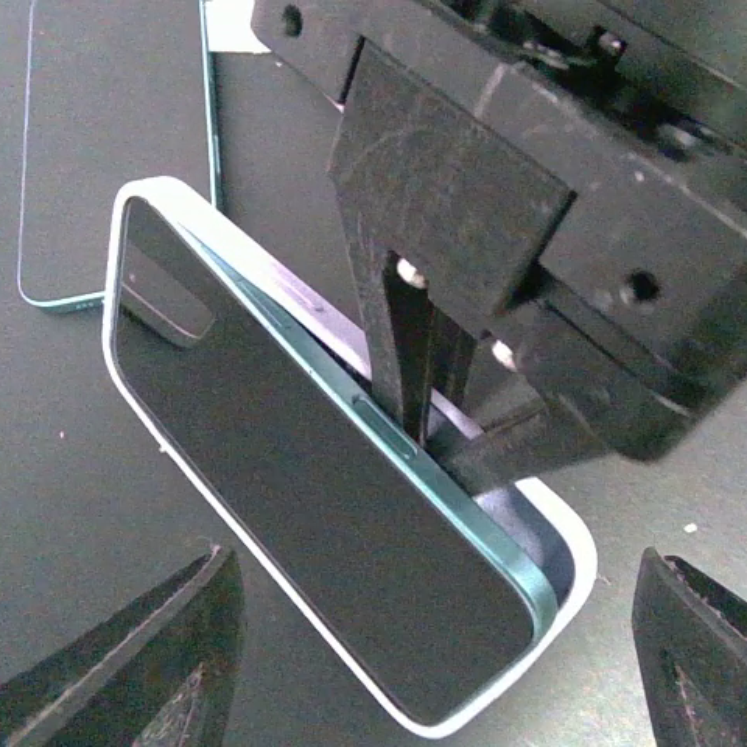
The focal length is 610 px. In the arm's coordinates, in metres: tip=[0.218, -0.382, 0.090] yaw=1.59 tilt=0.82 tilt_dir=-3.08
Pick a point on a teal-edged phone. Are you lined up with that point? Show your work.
Teal-edged phone: at (117, 105)
Going straight down, the gripper lands at: (448, 595)
Error right in the image: about -0.128 m
Error up in the image: about 0.174 m
Image right, in the arm's axes = (cos(yaw), sin(yaw)) = (cos(1.59), sin(1.59)) = (-0.019, 1.000)
Image up, in the arm's axes = (-sin(yaw), cos(yaw)) = (-1.000, -0.019)
Move = error right * image right + error up * image up = -0.128 * (-0.019, 1.000) + 0.174 * (-1.000, -0.019) = (-0.172, -0.131) m
New position = tip + move = (0.218, -0.382) + (-0.172, -0.131) = (0.046, -0.513) m
Distance to move = sqrt((-0.172)^2 + (-0.131)^2) = 0.216 m
Lined up (within 0.02 m)? 0.216 >= 0.02, so no
